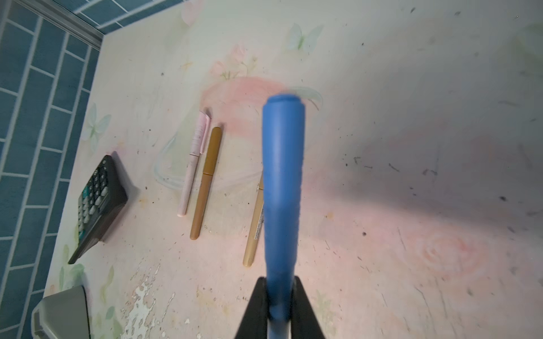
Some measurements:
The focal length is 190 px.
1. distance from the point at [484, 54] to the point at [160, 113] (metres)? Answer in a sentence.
The actual distance between the point at [484, 54] and the point at [160, 113] is close to 0.397 meters.
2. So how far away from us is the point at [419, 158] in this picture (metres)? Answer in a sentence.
The point at [419, 158] sits 0.159 meters from the camera.
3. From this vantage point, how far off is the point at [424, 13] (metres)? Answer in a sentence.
From where the picture was taken, the point at [424, 13] is about 0.172 meters away.
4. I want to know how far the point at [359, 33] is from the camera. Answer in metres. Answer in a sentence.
The camera depth at the point at [359, 33] is 0.195 meters.
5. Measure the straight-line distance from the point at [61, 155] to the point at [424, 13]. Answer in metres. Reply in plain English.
Straight-line distance, the point at [61, 155] to the point at [424, 13]: 0.720 meters.
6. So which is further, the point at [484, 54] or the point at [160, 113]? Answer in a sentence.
Between the point at [484, 54] and the point at [160, 113], the object deeper in the scene is the point at [160, 113].
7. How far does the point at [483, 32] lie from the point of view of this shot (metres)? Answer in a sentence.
The depth of the point at [483, 32] is 0.152 meters.
